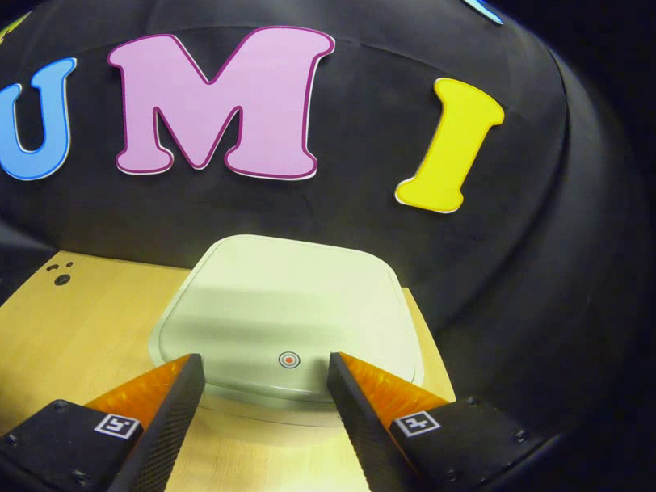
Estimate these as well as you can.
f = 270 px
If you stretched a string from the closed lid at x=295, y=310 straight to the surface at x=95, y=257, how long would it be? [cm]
roughly 72.3 cm
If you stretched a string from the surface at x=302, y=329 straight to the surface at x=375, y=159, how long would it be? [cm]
roughly 33.0 cm
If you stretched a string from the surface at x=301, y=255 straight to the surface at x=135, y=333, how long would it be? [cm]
roughly 40.2 cm
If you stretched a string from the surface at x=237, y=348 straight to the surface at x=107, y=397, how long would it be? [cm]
roughly 9.7 cm
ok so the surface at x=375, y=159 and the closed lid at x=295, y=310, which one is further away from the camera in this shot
the surface at x=375, y=159
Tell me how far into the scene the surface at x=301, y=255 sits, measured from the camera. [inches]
roughly 10.5 in
